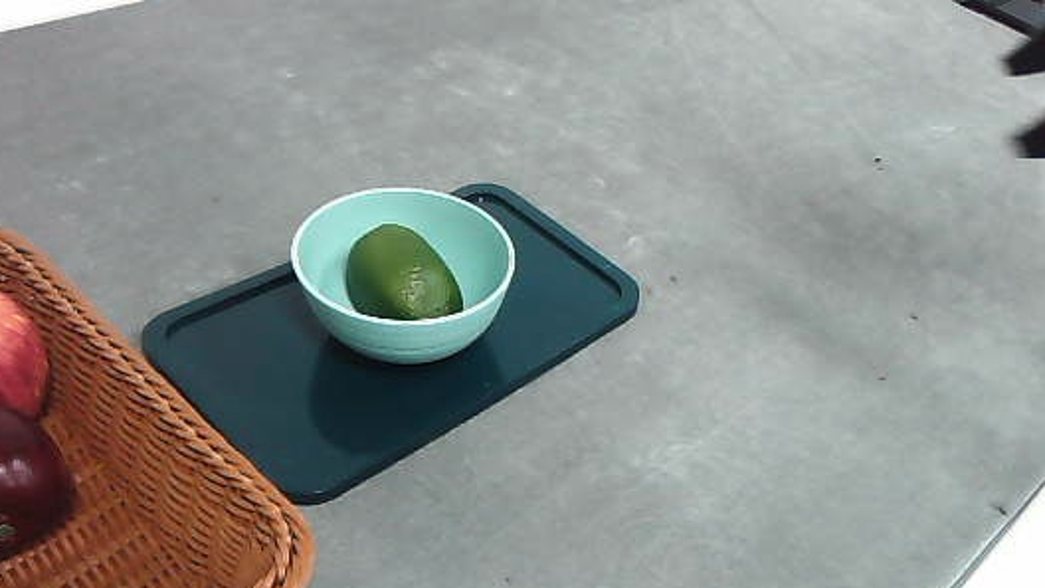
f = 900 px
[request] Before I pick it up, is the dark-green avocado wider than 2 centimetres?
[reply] yes
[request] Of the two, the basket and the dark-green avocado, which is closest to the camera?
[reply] basket
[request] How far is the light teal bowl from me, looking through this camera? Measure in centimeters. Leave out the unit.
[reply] 48.9
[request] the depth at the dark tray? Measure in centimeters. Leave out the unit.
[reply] 48.8
